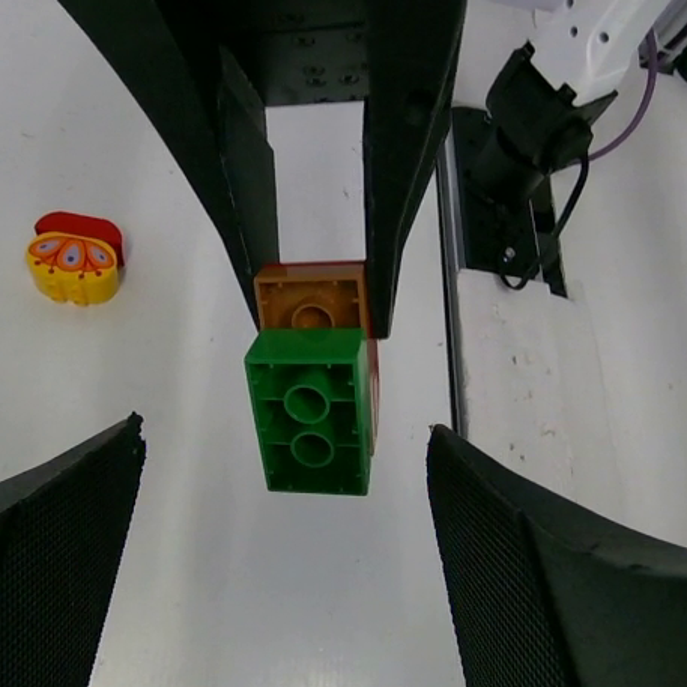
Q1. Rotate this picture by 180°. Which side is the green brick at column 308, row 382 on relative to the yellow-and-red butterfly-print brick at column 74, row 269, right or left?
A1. Left

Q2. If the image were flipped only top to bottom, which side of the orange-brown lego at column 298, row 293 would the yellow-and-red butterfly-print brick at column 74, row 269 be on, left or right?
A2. Left

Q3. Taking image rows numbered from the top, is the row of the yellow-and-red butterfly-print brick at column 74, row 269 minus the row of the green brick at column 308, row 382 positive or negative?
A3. Negative

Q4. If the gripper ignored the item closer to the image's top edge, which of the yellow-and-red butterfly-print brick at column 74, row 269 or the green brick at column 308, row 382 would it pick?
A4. The green brick

